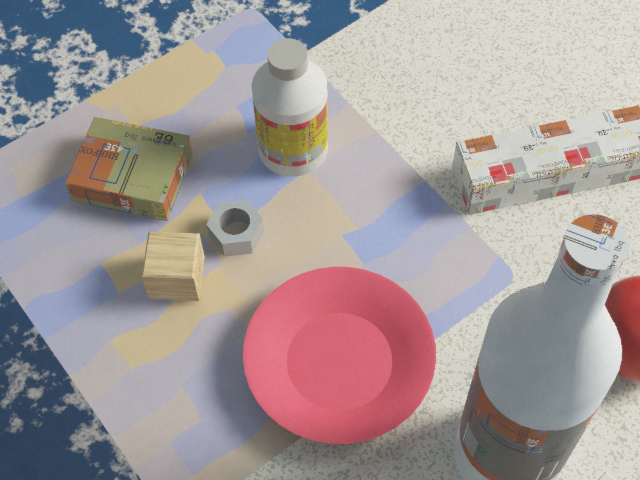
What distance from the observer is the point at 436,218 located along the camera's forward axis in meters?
0.852

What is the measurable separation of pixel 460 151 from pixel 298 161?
0.131 metres

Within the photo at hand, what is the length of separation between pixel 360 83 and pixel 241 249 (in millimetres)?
197

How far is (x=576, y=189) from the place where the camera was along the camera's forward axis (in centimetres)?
85.8

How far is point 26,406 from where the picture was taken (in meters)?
1.673

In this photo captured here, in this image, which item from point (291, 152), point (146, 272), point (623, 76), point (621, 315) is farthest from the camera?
point (623, 76)

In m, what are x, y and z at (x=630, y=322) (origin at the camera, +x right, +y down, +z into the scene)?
(0.215, 0.057, 0.731)

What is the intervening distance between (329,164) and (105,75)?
122.8 cm

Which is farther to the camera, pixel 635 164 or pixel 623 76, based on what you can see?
pixel 623 76

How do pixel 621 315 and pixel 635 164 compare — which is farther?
pixel 635 164

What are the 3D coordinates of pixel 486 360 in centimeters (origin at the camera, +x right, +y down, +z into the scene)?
(9.4, 6.8, 59.6)

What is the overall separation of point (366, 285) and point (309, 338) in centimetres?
5.9

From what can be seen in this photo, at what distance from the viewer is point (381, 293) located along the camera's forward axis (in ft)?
2.628

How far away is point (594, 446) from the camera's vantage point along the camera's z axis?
755 mm

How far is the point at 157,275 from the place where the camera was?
78.5 cm

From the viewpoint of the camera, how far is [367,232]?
84.7cm

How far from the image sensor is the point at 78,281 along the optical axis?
0.828 meters
